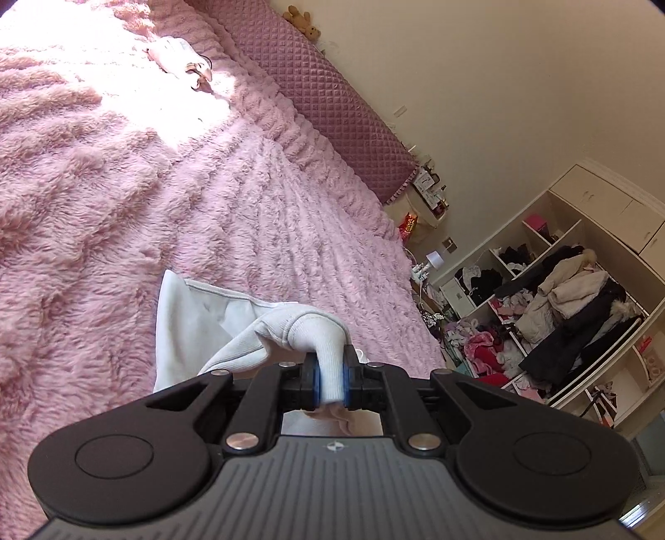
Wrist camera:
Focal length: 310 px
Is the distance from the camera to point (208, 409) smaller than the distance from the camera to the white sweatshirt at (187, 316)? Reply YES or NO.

YES.

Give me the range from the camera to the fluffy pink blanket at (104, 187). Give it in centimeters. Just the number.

26.3

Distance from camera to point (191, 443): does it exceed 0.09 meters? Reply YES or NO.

NO.

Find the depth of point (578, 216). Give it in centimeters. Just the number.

219.2

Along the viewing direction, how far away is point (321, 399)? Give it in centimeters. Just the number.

10.5

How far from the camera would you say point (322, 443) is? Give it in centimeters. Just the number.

6.0

